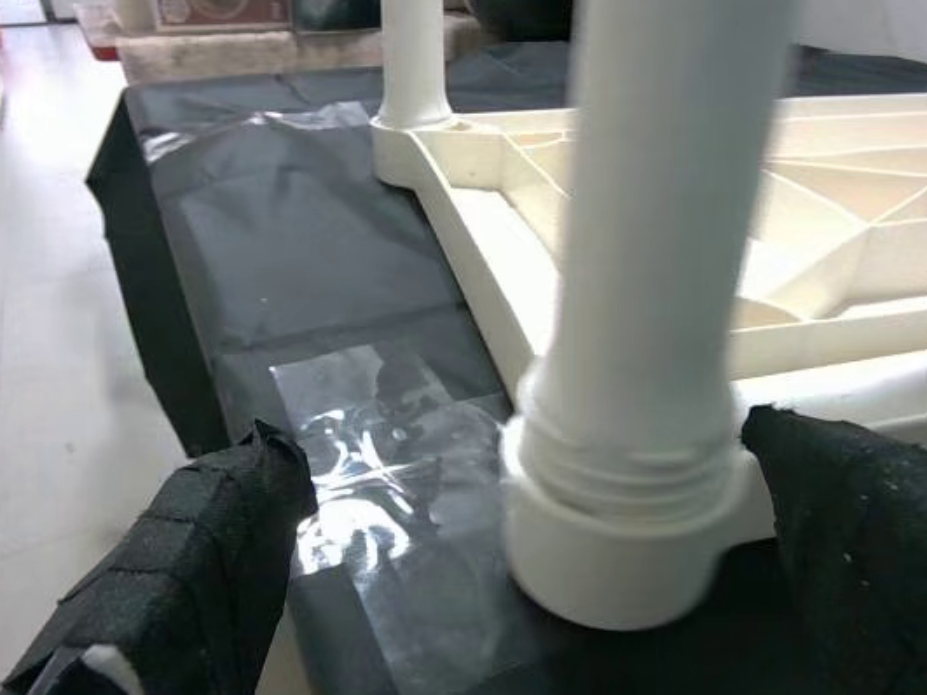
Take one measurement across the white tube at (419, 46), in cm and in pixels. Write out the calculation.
Real span ≈ 3.4 cm
Edges: (383, 46), (442, 46)
Span in the image = 442 − 383 = 59 px
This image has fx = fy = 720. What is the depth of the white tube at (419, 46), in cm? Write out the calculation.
Distance = focal length × real span ÷ span in the image = 720 × 3.4 ÷ 59 = 41.5 cm
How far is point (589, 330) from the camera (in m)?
0.14
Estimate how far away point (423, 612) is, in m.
0.17
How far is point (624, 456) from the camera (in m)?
0.15
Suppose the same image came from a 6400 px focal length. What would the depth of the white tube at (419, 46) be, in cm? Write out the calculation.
Distance = focal length × real span ÷ span in the image = 6400 × 3.4 ÷ 59 = 368.8 cm
